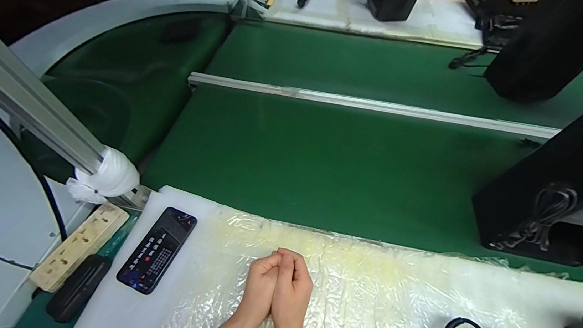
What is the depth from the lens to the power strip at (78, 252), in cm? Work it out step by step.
Opposite edges: (38, 287), (119, 207)
True span across the view ≈ 22.4 cm
Apparent span = √((119 − 38)² + (287 − 207)²) = 114 px
Focal length ≈ 250 px
Depth = focal length × true span / apparent span = 250 × 22.4 / 114 = 49.1 cm
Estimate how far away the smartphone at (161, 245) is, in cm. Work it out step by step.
Opposite edges: (182, 211), (131, 287)
True span across the view ≈ 18.1 cm
Apparent span = √((182 − 131)² + (287 − 211)²) = 92 px
Depth = focal length × true span / apparent span = 250 × 18.1 / 92 = 49.2 cm
